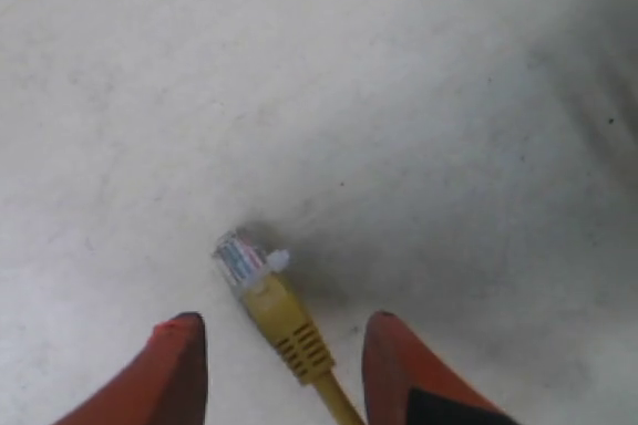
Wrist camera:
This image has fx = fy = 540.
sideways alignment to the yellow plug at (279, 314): 0.2 cm left
